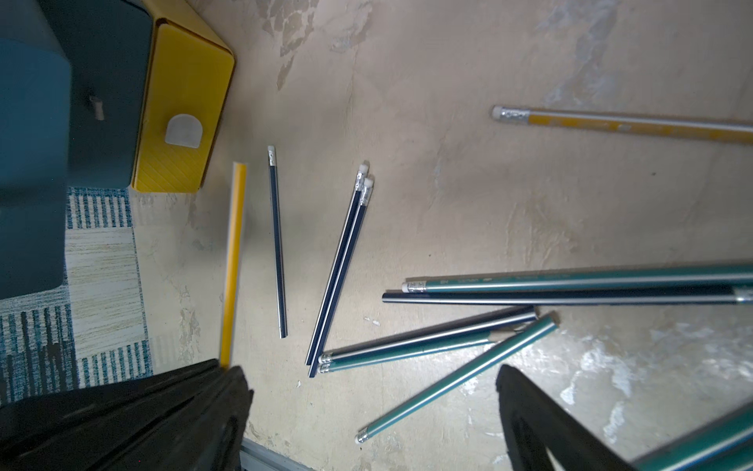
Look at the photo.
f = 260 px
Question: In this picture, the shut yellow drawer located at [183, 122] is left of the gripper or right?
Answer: Left.

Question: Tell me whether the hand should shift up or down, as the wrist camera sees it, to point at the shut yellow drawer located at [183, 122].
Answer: Up.

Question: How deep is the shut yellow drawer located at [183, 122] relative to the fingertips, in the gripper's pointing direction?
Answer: Around 10.1 inches.

